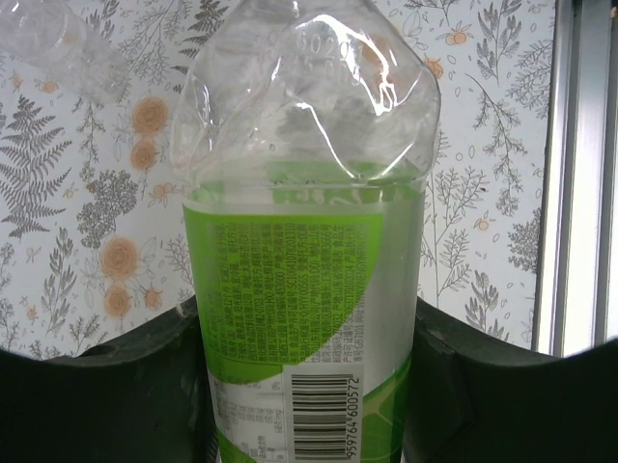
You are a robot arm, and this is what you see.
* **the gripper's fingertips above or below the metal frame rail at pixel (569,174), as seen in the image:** below
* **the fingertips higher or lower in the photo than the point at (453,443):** higher
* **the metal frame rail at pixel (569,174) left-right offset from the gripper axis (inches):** right by 8.5
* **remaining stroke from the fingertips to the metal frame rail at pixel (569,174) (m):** 0.158
